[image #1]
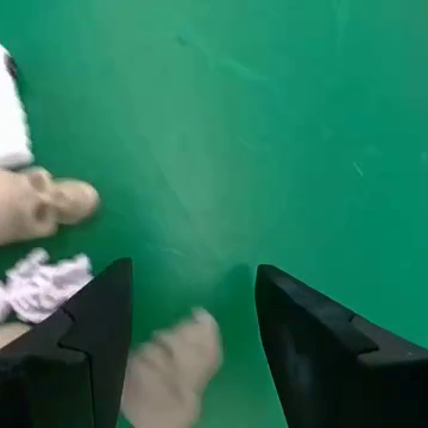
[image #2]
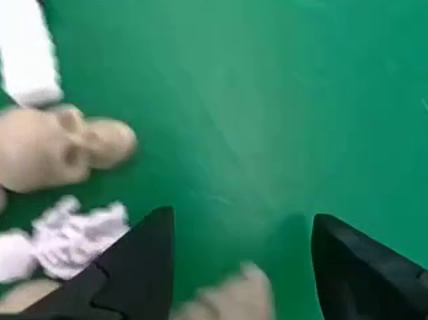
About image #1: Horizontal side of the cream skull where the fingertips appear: right
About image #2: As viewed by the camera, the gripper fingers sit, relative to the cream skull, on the right.
